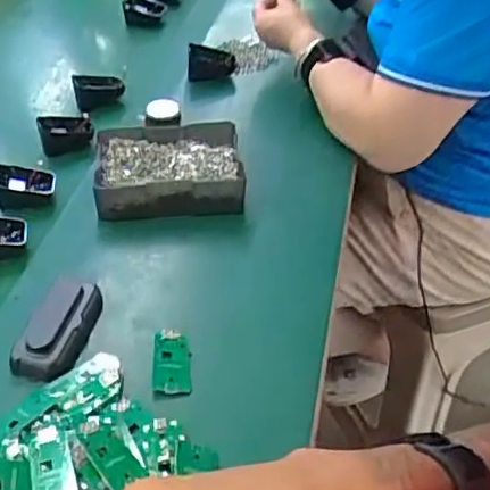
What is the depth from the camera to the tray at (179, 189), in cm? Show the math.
Opposite edges: (94, 177), (243, 167)
Real size parallel to the image plane ≈ 16.7 cm
Apparent size = √((243 − 94)² + (177 − 167)²) = 149 px
Focal length ≈ 650 px
Distance from the camera = focal length × real size / apparent size = 650 × 16.7 / 149 = 72.9 cm
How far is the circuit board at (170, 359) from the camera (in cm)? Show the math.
Opposite edges: (172, 330), (172, 397)
Real size parallel to the image plane ≈ 5.6 cm
Apparent size = 397 − 330 = 67 px
Distance from the camera = focal length × real size / apparent size = 650 × 5.6 / 67 = 54.3 cm
